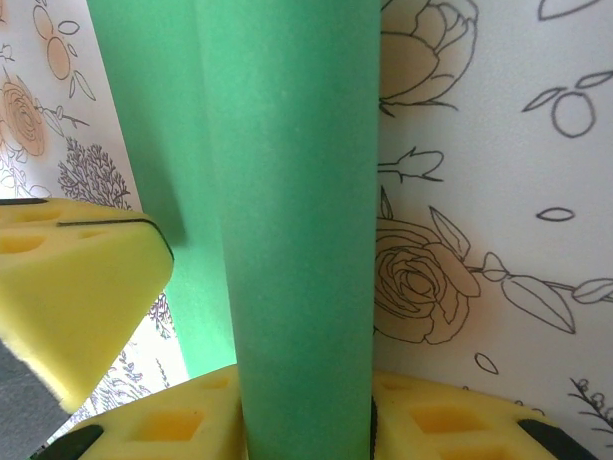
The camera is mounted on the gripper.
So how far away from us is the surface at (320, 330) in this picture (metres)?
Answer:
0.059 metres
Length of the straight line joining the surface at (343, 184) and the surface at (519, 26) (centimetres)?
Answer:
3.0 centimetres
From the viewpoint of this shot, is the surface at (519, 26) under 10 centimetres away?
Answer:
yes
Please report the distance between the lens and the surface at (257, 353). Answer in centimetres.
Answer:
6.3 centimetres
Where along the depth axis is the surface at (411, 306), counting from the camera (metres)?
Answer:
0.074 metres
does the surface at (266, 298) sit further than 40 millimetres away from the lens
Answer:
yes
